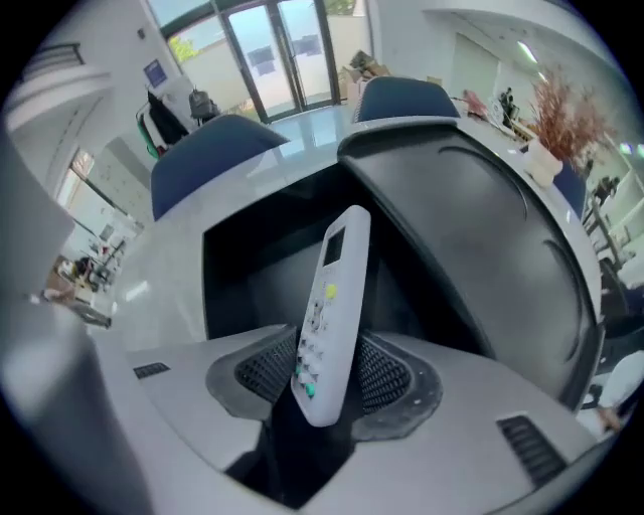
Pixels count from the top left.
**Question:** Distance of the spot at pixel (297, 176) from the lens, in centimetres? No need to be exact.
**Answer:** 21

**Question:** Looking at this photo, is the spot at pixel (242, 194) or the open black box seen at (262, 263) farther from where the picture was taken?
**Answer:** spot at pixel (242, 194)

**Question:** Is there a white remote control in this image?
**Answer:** Yes

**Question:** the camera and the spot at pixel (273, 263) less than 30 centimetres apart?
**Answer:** Yes

